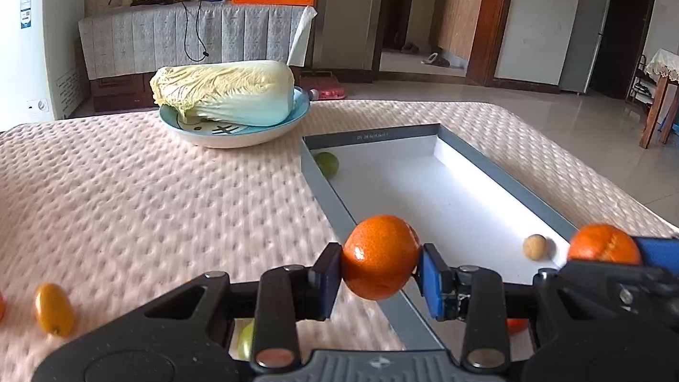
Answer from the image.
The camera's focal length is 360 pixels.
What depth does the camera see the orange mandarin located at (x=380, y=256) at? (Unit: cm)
Somewhere near 13.7 cm.

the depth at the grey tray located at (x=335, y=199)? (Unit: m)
Somewhere near 0.279 m.

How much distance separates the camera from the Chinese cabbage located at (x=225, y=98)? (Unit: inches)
Somewhere near 15.8 in.

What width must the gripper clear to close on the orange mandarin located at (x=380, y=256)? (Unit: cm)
3.0 cm or so.

